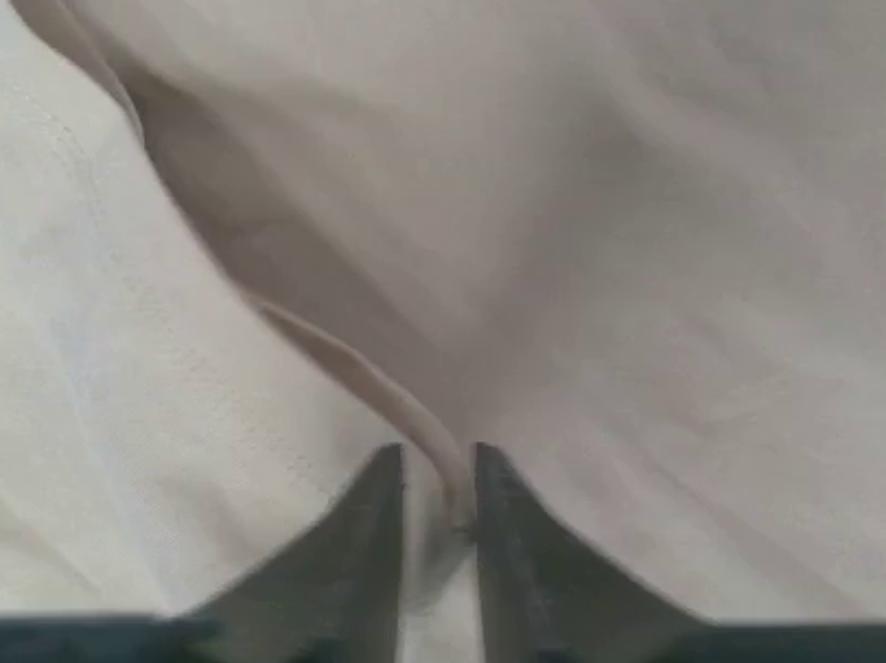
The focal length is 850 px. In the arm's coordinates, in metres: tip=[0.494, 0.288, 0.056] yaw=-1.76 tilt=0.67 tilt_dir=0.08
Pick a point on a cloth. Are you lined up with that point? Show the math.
Cloth: pixel (701, 156)
Going straight down, the gripper lands at: (475, 413)
Gap right in the picture ~ 0.043 m
Gap up in the picture ~ 0.053 m
Picture right, in the arm's axes = (cos(yaw), sin(yaw)) = (cos(-1.76), sin(-1.76)) = (-0.188, -0.982)
Picture up, in the arm's axes = (-sin(yaw), cos(yaw)) = (0.982, -0.188)
Move = gap right * picture right + gap up * picture up = 0.043 * (-0.188, -0.982) + 0.053 * (0.982, -0.188) = (0.044, -0.052) m
New position = tip + move = (0.494, 0.288) + (0.044, -0.052) = (0.538, 0.236) m
Distance to move = sqrt(0.044**2 + (-0.052)**2) = 0.068 m
Lined up (within 0.02 m)? 0.068 >= 0.02, so no
